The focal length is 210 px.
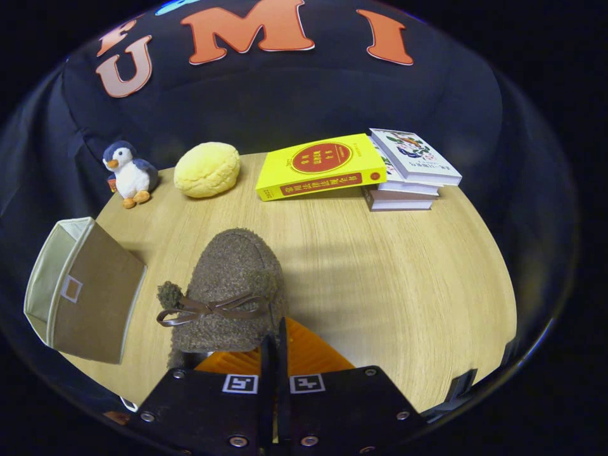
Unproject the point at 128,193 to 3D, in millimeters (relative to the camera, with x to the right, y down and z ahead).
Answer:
(-497, -124, 433)

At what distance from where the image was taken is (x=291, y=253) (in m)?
0.354

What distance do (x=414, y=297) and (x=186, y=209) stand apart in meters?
0.520

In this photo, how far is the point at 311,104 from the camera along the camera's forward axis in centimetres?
49.7

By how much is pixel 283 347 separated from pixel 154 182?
2.134ft

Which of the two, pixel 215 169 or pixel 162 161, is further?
pixel 162 161

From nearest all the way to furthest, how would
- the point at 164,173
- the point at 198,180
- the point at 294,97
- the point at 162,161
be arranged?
the point at 198,180
the point at 294,97
the point at 164,173
the point at 162,161

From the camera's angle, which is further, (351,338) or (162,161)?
(162,161)

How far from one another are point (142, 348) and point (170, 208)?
1.274 feet

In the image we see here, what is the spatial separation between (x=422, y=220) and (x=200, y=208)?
500 millimetres

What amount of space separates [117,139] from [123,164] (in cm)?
43.1

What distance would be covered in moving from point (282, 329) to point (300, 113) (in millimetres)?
609

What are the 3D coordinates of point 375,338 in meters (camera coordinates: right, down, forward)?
(0.109, 0.178, 0.247)

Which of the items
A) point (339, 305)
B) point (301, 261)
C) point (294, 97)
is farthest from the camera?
point (294, 97)

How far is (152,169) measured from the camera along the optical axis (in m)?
0.481

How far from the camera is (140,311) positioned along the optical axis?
266mm

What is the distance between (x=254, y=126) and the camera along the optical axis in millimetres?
557

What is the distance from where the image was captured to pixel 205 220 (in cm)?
41.5

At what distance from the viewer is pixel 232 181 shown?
1.499 feet

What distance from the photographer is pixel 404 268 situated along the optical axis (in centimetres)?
32.2

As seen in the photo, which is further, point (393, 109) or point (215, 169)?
point (393, 109)

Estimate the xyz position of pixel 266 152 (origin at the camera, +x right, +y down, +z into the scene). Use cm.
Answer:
(-11.0, -27.3, 61.0)

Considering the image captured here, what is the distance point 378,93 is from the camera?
17.82 inches
